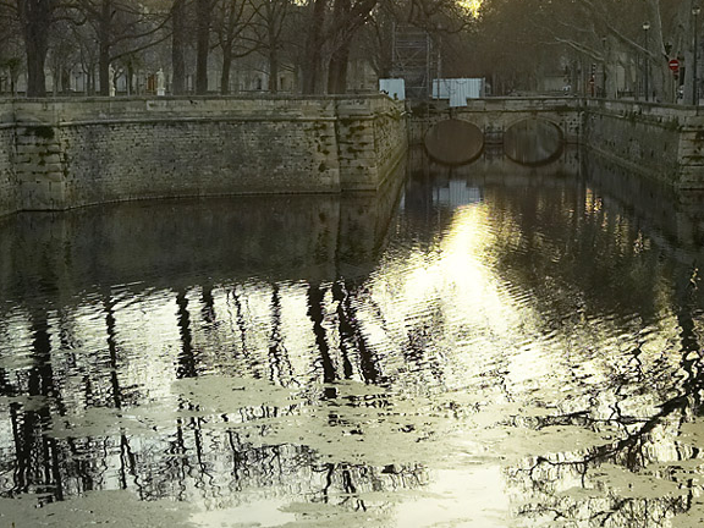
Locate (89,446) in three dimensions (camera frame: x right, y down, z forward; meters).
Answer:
(-2.44, 1.70, 11.79)

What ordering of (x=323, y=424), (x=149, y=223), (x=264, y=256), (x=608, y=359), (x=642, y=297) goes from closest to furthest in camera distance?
(x=323, y=424), (x=608, y=359), (x=642, y=297), (x=264, y=256), (x=149, y=223)

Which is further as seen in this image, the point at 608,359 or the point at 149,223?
the point at 149,223

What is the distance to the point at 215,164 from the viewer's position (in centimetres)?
3231

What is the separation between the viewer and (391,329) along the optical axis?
665 inches

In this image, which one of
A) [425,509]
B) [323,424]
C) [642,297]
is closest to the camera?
[425,509]

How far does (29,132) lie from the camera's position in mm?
28446

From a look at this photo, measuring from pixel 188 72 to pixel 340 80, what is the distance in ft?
84.7

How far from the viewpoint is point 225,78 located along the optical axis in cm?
3972

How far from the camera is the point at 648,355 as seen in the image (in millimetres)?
15355

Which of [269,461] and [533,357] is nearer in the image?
[269,461]

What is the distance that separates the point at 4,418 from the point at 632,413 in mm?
6280

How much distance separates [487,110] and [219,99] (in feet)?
90.2

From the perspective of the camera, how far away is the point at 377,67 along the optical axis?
62011 mm

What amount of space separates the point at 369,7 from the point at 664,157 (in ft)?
30.5

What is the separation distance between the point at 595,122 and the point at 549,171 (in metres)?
9.49

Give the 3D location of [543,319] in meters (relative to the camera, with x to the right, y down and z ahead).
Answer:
(2.61, 0.76, 17.44)

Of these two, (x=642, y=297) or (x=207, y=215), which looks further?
(x=207, y=215)

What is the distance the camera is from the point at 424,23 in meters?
34.2

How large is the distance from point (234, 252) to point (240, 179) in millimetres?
9239

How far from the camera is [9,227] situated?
26.2m

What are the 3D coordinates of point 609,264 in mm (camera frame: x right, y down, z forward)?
(4492, 9, 22345)

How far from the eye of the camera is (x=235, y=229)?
87.5ft
